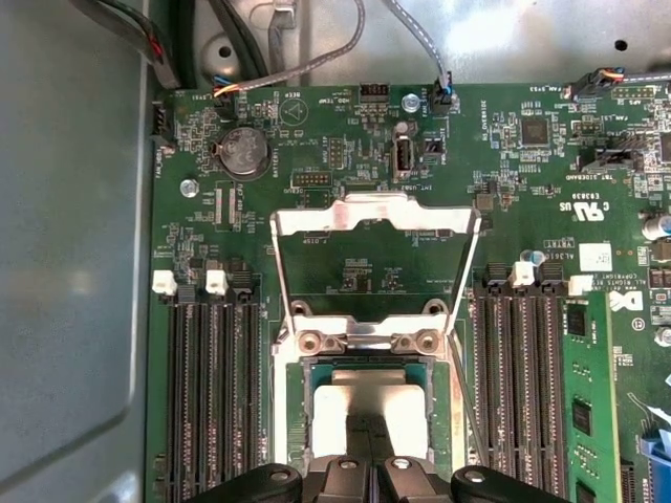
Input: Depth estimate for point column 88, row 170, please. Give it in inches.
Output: 5.4
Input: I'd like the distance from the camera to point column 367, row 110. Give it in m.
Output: 0.178
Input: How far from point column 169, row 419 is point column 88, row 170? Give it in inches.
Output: 4.0
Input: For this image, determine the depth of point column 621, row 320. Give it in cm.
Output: 16.8
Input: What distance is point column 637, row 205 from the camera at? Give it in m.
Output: 0.171
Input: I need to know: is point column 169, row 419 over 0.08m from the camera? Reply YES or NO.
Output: YES
